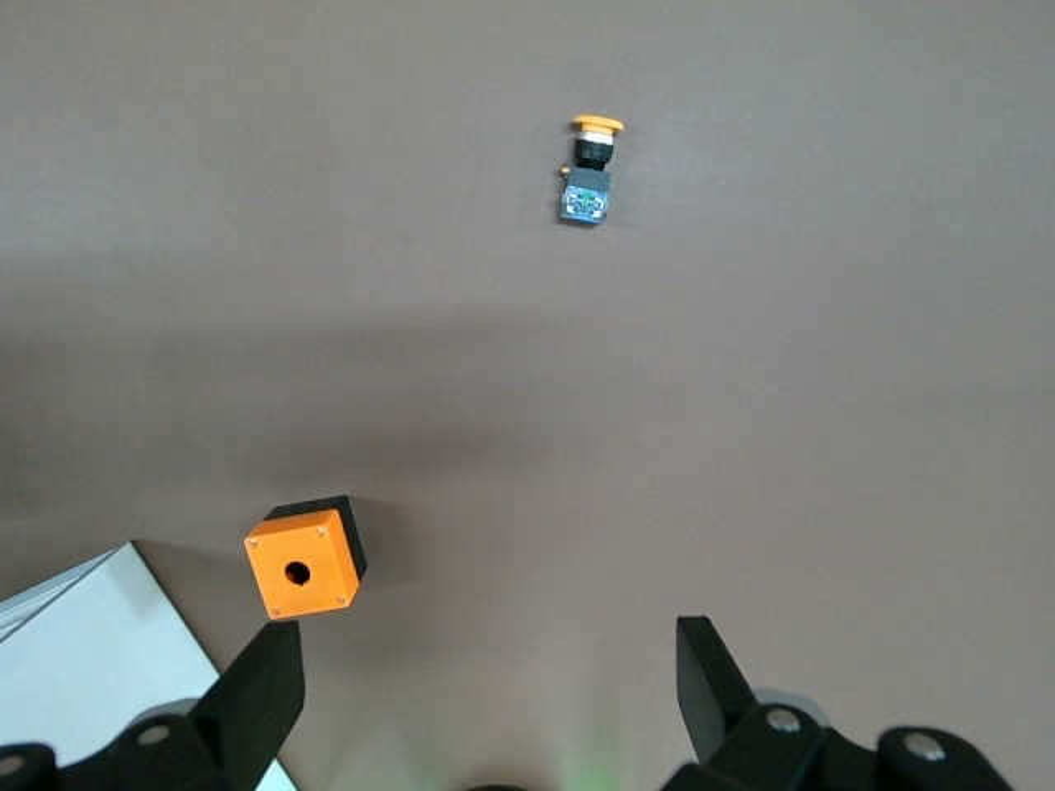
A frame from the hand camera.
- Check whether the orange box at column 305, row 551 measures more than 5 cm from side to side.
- Yes
